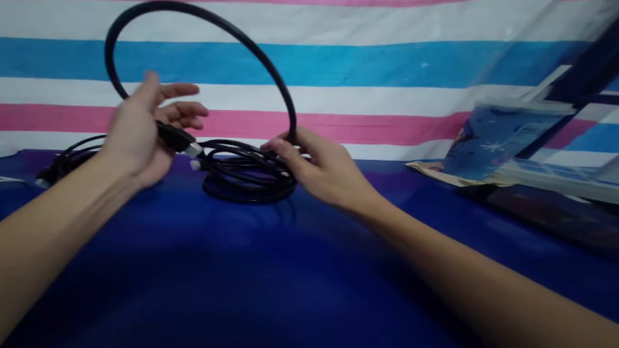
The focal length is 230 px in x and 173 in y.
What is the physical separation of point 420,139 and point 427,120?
5.5 cm

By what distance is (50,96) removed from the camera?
325mm

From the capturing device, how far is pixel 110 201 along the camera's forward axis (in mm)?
132

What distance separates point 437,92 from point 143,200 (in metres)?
0.541

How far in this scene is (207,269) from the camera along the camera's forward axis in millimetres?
274

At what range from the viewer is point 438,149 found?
607mm

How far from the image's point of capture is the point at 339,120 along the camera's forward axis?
0.461 meters

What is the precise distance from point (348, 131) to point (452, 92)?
0.180m

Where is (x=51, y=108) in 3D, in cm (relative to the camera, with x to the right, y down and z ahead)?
(-47.9, -17.0, 33.3)

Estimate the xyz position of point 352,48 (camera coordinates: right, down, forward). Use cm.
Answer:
(5.9, -25.5, 40.9)

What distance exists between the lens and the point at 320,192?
0.668ft

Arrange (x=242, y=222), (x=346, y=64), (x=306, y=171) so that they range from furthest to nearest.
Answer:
1. (x=346, y=64)
2. (x=242, y=222)
3. (x=306, y=171)

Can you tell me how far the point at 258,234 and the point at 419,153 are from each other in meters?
0.439

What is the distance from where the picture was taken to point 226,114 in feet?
1.686

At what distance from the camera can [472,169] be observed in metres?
0.462

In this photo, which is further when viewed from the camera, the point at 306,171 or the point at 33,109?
the point at 33,109

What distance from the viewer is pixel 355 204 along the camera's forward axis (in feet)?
0.667

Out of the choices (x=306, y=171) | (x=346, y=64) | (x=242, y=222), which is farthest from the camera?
(x=346, y=64)

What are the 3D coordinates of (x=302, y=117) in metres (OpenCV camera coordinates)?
(-0.018, -0.137, 0.449)

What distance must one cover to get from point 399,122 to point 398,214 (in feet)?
1.128

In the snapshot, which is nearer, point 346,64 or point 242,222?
point 242,222

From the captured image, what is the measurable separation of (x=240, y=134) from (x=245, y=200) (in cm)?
27.8
